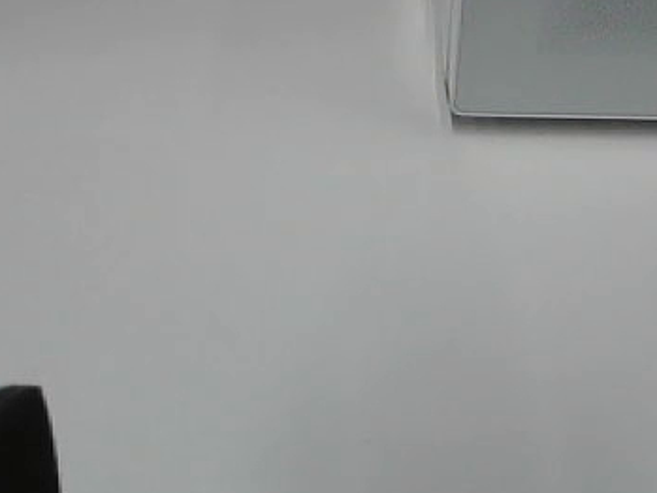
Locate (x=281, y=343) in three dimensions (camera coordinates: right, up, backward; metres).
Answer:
(-0.021, -0.044, -0.426)

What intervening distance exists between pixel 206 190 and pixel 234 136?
4.4cm

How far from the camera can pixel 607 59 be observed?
0.461 metres

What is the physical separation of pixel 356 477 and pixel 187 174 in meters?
0.199

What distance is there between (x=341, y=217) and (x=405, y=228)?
0.034 meters

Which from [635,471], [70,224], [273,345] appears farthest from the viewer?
[70,224]

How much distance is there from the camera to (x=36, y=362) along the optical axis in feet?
1.408

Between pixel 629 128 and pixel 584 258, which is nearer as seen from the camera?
pixel 584 258

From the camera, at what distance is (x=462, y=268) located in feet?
1.471

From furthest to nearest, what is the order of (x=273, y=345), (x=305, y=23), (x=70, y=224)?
(x=305, y=23)
(x=70, y=224)
(x=273, y=345)

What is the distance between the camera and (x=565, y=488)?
14.60 inches

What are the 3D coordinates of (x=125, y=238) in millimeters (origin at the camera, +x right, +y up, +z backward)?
(-100, 5, -475)

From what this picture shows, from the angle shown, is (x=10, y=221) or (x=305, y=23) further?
(x=305, y=23)

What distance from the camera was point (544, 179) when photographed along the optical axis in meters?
0.482

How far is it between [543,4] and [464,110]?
76mm

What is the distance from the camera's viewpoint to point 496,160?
49.3cm

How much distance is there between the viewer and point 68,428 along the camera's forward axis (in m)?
0.405

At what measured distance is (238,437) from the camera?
15.60 inches

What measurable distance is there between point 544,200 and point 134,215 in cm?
21.0

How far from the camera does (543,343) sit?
0.417 meters

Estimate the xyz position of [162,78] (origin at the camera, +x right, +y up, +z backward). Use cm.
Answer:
(-9.7, 9.9, -55.7)

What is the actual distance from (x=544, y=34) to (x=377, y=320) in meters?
0.166

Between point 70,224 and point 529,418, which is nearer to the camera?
point 529,418
